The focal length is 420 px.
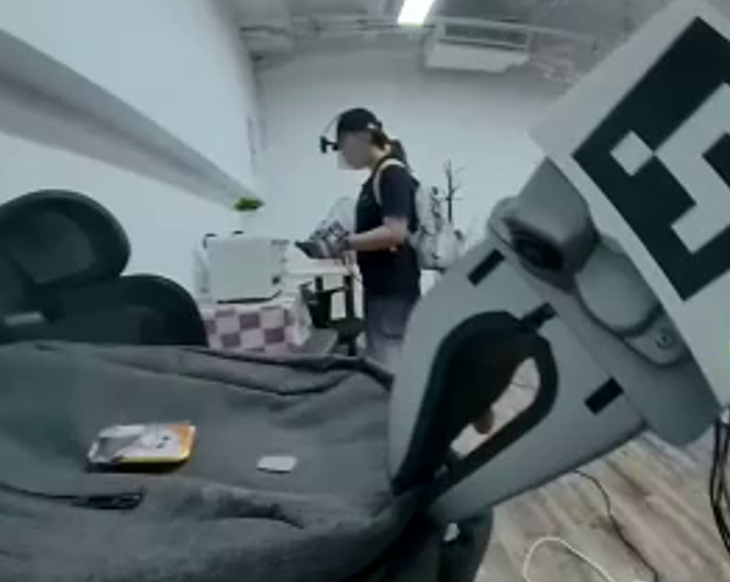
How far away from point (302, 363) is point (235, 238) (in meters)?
1.42

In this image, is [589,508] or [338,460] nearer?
[338,460]

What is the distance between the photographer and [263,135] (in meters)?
4.59

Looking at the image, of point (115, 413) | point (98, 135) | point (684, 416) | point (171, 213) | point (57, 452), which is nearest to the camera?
point (684, 416)

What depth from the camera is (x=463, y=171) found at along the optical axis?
15.438 ft

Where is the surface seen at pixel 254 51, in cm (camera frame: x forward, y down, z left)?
(436.2, -255.3, 105.6)

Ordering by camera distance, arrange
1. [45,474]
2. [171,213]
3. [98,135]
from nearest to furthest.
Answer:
[45,474] → [98,135] → [171,213]

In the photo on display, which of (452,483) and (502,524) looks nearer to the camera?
(452,483)

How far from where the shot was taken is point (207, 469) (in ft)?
0.74

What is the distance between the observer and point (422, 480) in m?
0.17

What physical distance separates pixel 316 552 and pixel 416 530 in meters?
0.05

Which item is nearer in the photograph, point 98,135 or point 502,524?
point 502,524

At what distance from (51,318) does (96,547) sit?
0.54 metres

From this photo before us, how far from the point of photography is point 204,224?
2724mm

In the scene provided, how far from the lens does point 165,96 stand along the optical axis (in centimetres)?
174.6

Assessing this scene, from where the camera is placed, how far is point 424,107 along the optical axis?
4.70m

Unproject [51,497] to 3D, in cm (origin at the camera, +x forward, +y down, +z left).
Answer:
(18.0, 10.6, 18.0)

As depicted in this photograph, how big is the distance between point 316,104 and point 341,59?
0.58m

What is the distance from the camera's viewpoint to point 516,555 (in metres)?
1.07

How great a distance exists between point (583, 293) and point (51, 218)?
0.62m

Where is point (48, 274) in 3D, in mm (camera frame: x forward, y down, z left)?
(541, -54, 457)

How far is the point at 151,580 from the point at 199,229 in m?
2.68

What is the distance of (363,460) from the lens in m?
0.23
